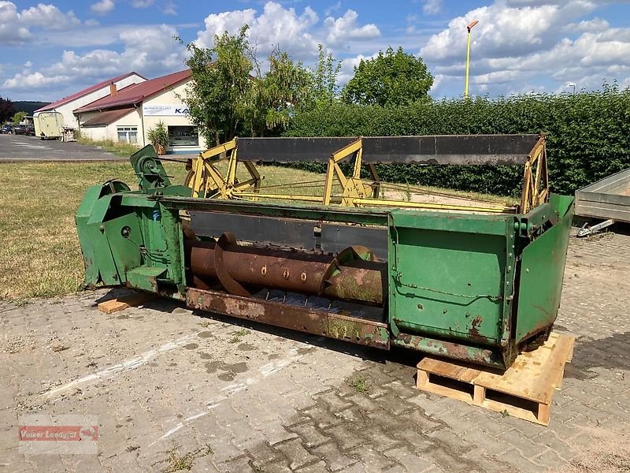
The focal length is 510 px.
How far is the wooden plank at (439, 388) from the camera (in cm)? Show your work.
Endpoints: (416, 378), (471, 395)
Real size ≈ 38.9 cm
Apparent size = sqrt((471 - 416)^2 + (395 - 378)^2) = 58 px
Distance = focal length * real size / apparent size = 510 * 38.9 / 58 = 342.1 cm
